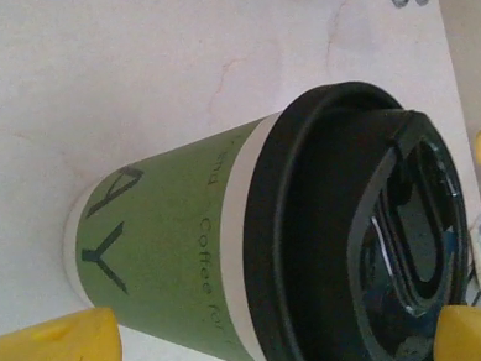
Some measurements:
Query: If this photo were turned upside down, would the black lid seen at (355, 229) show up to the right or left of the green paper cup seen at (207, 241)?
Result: left
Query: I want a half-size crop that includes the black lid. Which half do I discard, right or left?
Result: left
